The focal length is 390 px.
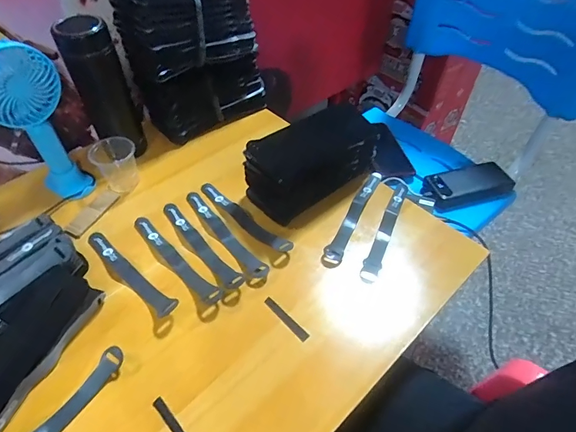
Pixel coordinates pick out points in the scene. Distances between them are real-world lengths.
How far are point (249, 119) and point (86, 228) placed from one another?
34.7 centimetres

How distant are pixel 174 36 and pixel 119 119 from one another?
15.5cm

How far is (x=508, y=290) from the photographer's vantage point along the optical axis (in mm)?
1221

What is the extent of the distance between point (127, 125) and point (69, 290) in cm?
28.4

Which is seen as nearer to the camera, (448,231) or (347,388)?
(347,388)

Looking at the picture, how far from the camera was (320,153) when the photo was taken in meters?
0.597

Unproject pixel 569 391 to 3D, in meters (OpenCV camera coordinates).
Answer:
(0.171, 0.107, 0.234)

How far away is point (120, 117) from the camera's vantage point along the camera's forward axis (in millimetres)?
621

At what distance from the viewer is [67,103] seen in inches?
26.40

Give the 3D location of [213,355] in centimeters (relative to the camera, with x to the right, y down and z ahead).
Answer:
(-8.5, 15.9, 44.4)

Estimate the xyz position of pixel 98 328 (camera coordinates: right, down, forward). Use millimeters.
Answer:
(-226, 134, 468)

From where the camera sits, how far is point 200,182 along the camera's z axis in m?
0.632

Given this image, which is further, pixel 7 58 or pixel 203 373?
pixel 7 58

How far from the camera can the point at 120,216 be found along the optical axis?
0.584 m

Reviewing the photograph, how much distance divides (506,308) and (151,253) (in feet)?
3.527

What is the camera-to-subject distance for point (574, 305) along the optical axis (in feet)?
4.122

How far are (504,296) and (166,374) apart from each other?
1.119 metres

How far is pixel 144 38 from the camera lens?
1.928 feet

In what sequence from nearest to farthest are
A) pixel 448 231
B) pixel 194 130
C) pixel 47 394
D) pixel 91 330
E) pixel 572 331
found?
pixel 47 394, pixel 91 330, pixel 448 231, pixel 194 130, pixel 572 331

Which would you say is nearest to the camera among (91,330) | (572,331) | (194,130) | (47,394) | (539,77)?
(47,394)

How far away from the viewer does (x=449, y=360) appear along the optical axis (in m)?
1.013

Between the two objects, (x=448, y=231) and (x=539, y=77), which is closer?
(x=448, y=231)

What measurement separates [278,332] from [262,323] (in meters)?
0.023
